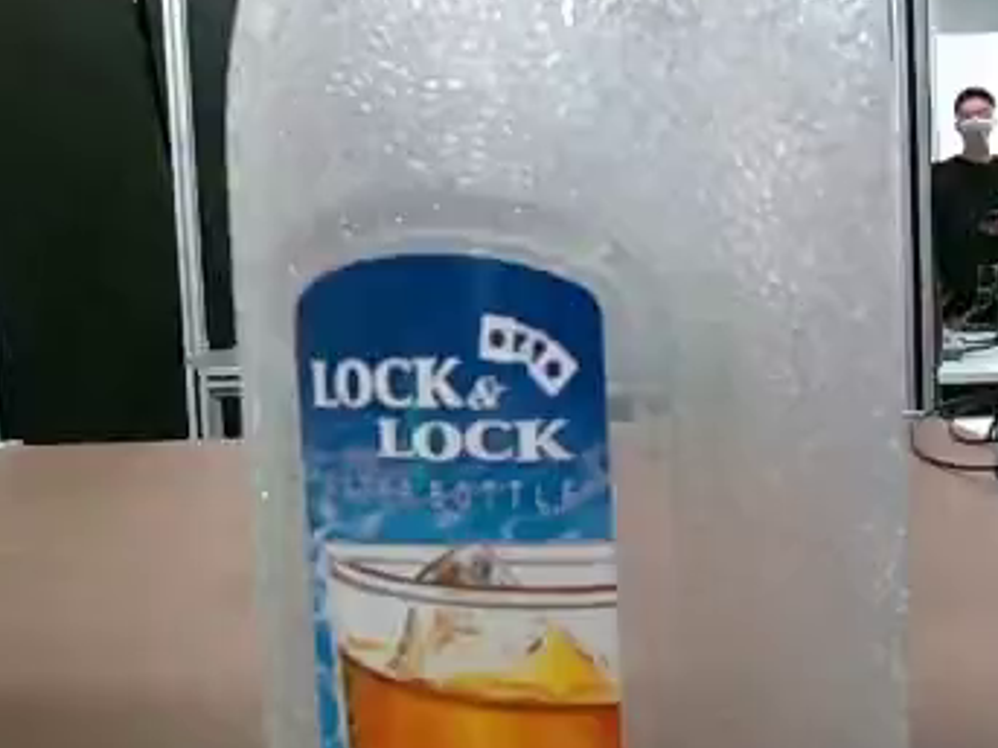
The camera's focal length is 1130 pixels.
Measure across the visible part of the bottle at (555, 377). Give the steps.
Real span ≈ 7.9 cm
Opposite edges: (250, 387), (899, 366)
Span in pixels = √((899 - 250)² + (387 - 366)²) = 649 px
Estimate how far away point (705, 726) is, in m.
0.125
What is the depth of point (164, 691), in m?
0.483
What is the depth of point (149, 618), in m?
0.588
